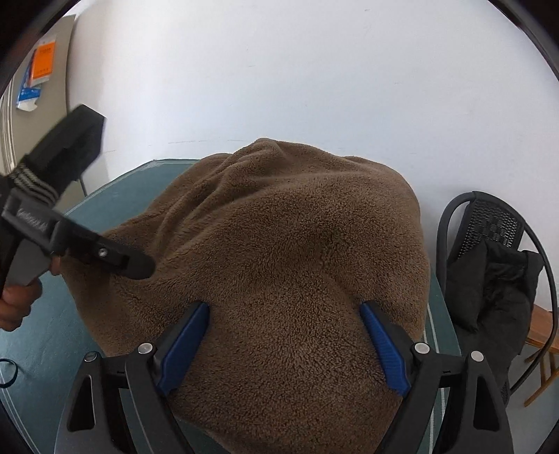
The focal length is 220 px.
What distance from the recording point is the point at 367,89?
1.285 feet

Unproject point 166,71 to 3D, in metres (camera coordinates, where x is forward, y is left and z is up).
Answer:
(0.441, 0.360, 0.522)

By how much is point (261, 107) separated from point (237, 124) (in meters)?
0.08

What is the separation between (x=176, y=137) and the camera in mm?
581

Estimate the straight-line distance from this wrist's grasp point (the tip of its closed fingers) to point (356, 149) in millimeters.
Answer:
483

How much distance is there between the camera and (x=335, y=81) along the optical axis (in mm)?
406

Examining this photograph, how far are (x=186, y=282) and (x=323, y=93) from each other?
0.52 meters

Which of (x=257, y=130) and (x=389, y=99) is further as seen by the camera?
(x=257, y=130)

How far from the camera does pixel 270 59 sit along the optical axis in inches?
16.16

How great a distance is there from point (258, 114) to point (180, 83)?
280 millimetres

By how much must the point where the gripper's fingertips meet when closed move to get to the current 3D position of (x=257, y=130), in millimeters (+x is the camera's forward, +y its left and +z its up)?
(405, 69, 333)

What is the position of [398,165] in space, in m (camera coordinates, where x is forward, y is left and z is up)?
(0.475, -0.299, 0.191)

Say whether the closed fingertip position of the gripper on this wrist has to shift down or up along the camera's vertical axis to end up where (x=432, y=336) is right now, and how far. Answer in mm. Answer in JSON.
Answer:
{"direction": "down", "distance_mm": 54}

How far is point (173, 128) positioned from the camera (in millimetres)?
564

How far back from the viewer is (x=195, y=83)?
47.3cm

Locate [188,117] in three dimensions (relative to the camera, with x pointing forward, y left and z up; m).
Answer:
(0.539, 0.285, 0.372)

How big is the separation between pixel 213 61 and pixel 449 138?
67.1cm

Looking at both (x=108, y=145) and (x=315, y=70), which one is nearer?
(x=315, y=70)

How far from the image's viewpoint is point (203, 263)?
0.11 metres

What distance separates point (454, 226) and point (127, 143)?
3.805ft

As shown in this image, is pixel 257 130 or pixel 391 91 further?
pixel 257 130

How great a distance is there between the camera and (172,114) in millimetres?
536

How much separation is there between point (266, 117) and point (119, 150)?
62.8 cm

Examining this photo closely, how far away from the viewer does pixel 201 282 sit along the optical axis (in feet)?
0.35

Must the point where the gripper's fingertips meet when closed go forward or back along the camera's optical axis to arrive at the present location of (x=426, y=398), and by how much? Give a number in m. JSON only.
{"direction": "back", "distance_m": 0.087}
